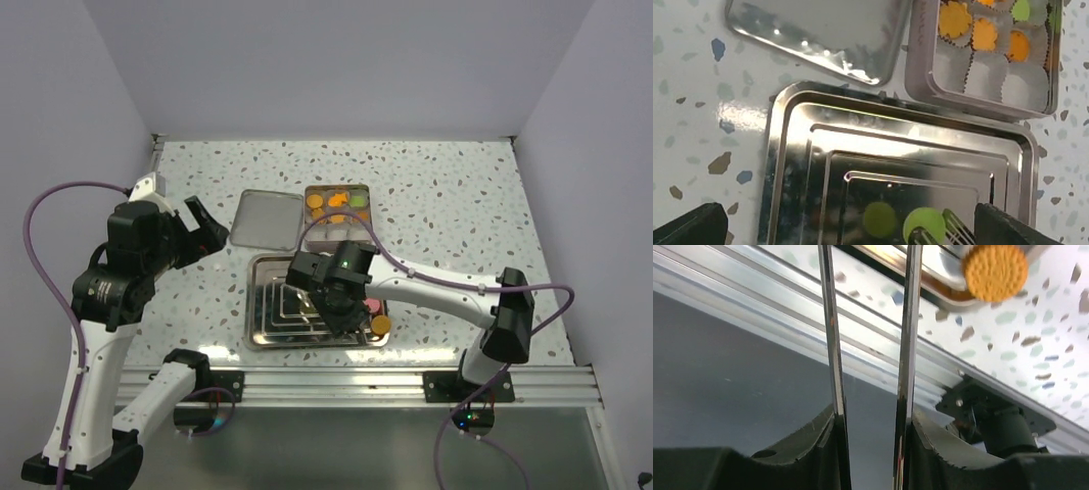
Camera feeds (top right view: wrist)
Quick check: width of the dimmer green disc located at (x=880, y=221)?
[A] 1.5 inches [B] 3.4 inches [C] 5.1 inches [D] 2.3 inches
Answer: A
How far from the dimmer green disc located at (x=880, y=221) is the tin box located at (x=929, y=17)?
[A] 5.4 inches [B] 8.9 inches
Answer: B
What's the camera's distance to the tin box located at (x=929, y=17)?
[A] 9.3 inches [B] 18.3 inches
Answer: B
